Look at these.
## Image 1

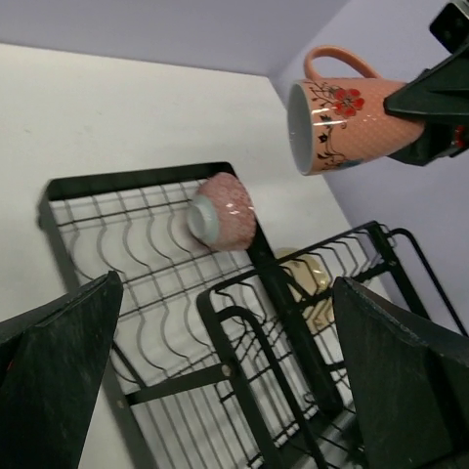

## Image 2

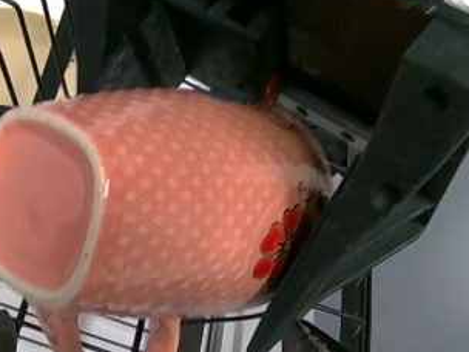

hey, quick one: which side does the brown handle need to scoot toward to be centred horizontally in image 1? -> Left
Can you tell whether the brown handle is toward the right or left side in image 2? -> Left
